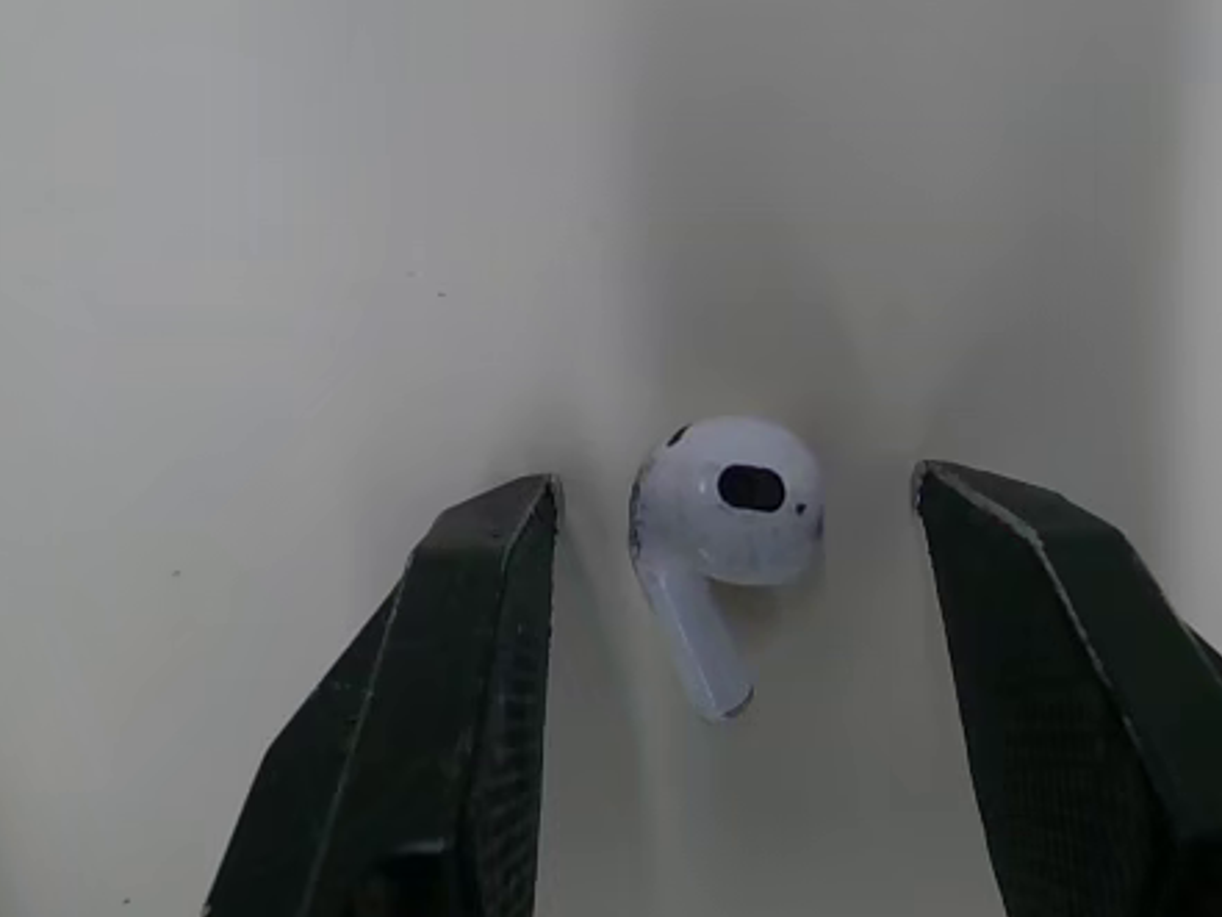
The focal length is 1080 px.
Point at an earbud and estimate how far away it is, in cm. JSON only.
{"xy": [724, 502], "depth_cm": 9.8}
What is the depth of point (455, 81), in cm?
9.3
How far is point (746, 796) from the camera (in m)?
0.104
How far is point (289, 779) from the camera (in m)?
0.063
